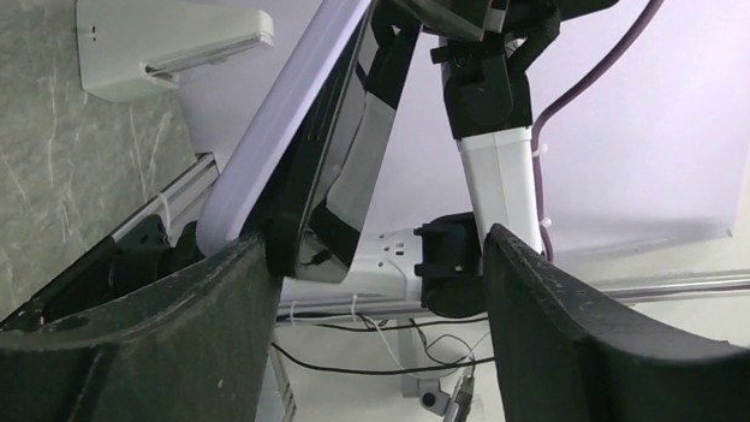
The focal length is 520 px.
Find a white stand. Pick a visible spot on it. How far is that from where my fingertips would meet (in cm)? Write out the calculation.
Where the fingertips would meet: pixel (383, 229), depth ≈ 14.9 cm
White stand: pixel (149, 37), depth ≈ 55.4 cm
Ahead = object depth − fingertip depth = 55.4 − 14.9 = 40.5 cm
Right of the fingertips ≈ -26.8 cm
Down from the fingertips ≈ -15.7 cm
Straight-line distance = √(ahead² + right² + down²) = √(40.5² + (-26.8)² + (-15.7)²) = 51.0 cm
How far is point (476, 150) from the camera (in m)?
0.382
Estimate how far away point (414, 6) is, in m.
0.166
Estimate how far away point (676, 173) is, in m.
0.875
